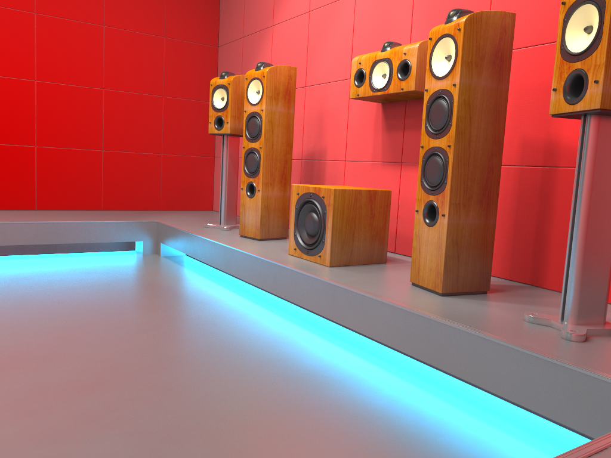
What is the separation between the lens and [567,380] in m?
1.29

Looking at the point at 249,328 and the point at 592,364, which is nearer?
the point at 592,364

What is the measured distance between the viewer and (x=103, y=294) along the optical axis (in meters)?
2.70

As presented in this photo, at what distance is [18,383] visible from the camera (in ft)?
5.24

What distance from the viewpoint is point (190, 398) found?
1562 millimetres

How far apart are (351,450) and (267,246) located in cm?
171

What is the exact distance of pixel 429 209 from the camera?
2.03 m

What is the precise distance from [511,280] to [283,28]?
2.53 m

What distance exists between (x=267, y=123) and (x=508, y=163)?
1.38m

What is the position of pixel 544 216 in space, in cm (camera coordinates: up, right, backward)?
(5, 99, -218)

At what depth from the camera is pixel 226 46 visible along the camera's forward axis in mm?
4691

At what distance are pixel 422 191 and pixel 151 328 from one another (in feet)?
4.05

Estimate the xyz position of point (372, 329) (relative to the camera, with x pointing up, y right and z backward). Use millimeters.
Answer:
(-360, 240, -1894)

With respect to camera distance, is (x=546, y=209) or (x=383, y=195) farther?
(x=383, y=195)

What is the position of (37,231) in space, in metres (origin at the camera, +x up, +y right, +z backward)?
(-0.02, -1.76, -3.48)

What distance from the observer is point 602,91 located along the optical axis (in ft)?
4.64

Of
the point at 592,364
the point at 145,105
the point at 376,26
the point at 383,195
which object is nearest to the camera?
the point at 592,364

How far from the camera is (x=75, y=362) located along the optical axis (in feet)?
5.84

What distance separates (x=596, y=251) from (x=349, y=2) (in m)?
2.29

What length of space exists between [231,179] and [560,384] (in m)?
2.70

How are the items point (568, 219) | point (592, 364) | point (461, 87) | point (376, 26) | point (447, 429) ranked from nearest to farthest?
point (592, 364)
point (447, 429)
point (461, 87)
point (568, 219)
point (376, 26)

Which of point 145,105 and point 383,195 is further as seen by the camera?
point 145,105

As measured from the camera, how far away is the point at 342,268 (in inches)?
94.9
